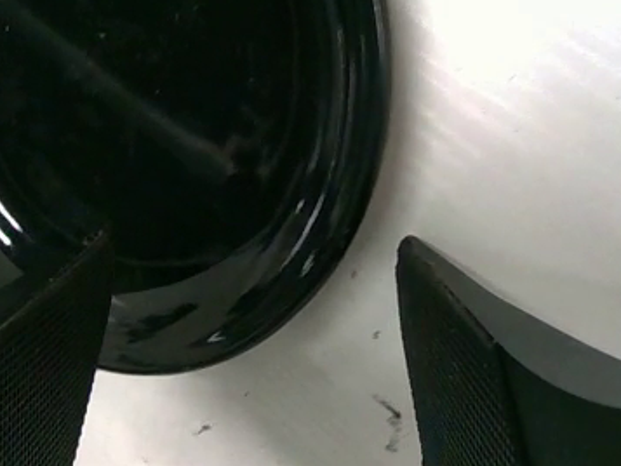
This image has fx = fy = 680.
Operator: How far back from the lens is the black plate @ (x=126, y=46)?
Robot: approximately 0.159 metres
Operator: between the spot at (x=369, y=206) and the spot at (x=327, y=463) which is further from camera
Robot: the spot at (x=327, y=463)
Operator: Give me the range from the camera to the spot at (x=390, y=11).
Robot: approximately 0.141 metres
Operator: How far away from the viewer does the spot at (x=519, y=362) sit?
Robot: approximately 0.084 metres
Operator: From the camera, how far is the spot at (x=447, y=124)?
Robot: approximately 0.143 metres
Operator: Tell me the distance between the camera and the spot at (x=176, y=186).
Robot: approximately 0.164 metres
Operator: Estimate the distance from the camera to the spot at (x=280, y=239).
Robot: approximately 0.151 metres
